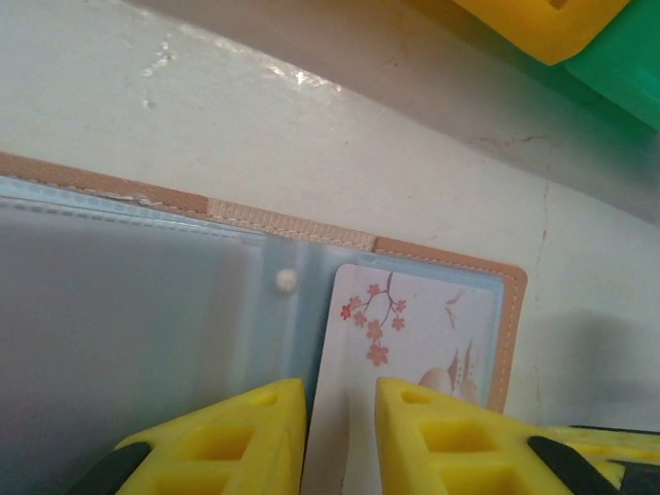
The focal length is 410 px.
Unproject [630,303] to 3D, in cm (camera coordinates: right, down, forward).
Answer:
(12.8, 2.4, 17.1)

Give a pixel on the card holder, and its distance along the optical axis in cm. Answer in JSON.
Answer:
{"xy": [443, 256], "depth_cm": 12.2}

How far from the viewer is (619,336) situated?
0.167 m

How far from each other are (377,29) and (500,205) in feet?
0.222

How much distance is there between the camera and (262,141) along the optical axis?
97 mm

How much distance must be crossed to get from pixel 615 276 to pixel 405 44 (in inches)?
5.07

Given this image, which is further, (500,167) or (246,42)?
(500,167)

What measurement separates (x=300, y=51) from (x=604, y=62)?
0.080m

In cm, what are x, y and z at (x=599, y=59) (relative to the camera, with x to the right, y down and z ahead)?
(7.0, -4.9, 10.5)

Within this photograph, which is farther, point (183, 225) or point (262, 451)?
point (183, 225)

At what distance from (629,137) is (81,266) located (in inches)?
8.14

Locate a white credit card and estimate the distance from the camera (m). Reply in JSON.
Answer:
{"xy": [413, 320], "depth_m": 0.112}

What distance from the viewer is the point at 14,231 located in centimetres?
7.4

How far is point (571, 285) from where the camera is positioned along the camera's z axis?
0.499 ft

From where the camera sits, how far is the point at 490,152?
5.22 inches

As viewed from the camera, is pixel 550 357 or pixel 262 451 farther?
pixel 550 357

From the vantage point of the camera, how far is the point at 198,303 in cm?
8.8

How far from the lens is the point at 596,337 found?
15.9cm

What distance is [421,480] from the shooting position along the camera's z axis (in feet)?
0.179
